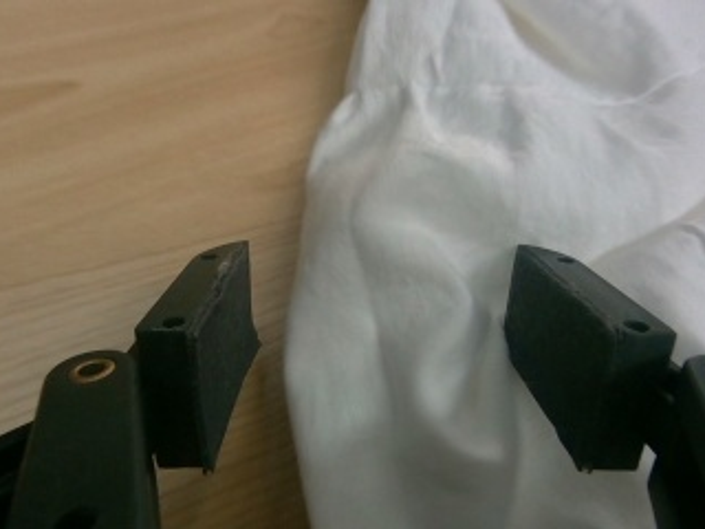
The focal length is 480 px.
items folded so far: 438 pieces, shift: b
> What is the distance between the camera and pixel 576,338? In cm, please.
8.0
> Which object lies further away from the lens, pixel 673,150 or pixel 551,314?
pixel 673,150
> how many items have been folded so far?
438 pieces
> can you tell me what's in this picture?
a black two-fingered gripper is held open over a piece of wrinkled white cloth on a light wooden surface.
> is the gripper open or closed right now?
it's open
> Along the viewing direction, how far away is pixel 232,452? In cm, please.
10.4
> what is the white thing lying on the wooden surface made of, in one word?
fabric
